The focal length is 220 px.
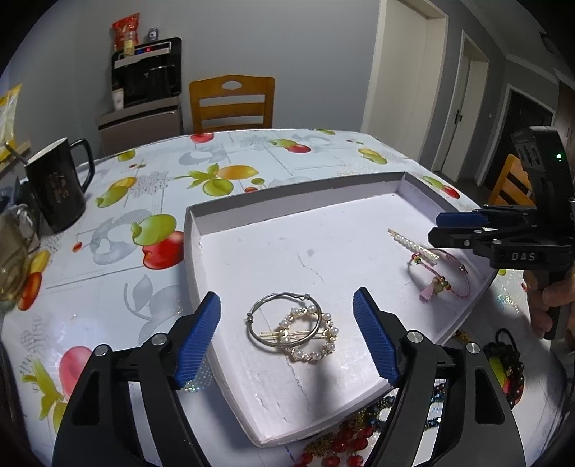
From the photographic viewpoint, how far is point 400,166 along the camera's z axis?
40.9cm

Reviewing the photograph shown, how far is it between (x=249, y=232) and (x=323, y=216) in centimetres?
8.4

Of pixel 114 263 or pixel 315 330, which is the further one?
pixel 114 263

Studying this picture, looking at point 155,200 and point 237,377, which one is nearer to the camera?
point 237,377

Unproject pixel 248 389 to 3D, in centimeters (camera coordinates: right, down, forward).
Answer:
(-2.4, 9.1, 10.9)

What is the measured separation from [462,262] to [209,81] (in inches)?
43.56

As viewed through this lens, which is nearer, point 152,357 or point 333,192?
point 152,357

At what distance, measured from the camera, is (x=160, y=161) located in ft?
1.113

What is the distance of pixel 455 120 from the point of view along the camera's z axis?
83.47 inches

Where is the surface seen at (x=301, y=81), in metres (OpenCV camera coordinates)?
(0.083, -0.967, 1.119)

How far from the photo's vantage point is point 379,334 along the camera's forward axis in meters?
0.078

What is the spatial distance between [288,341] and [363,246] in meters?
0.122

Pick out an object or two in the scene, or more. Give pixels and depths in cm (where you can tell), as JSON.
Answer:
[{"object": "pink cord bracelet", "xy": [441, 280]}, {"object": "shallow white box lid", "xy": [252, 248], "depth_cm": 19.9}, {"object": "wooden chair", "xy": [232, 104], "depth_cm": 89.5}, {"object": "silver bangle", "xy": [268, 313]}, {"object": "round pearl hair clip", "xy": [325, 350], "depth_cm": 13.1}, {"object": "straight pearl hair clip", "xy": [413, 246], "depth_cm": 21.2}]

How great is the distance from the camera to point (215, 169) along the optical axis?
320mm

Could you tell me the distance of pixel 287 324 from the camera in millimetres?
144

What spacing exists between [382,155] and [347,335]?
0.433 metres

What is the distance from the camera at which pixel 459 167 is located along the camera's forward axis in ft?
7.857

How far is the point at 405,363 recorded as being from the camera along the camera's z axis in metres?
0.061
